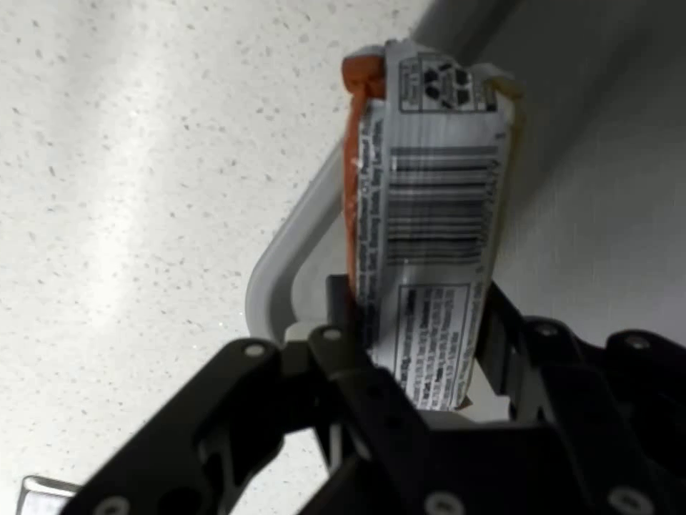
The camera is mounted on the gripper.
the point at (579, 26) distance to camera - 19.0 centimetres
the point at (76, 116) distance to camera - 20.9 centimetres
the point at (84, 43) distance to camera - 19.3 centimetres
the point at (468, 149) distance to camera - 11.8 centimetres
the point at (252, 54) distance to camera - 19.6 centimetres
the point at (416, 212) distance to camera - 12.6 centimetres
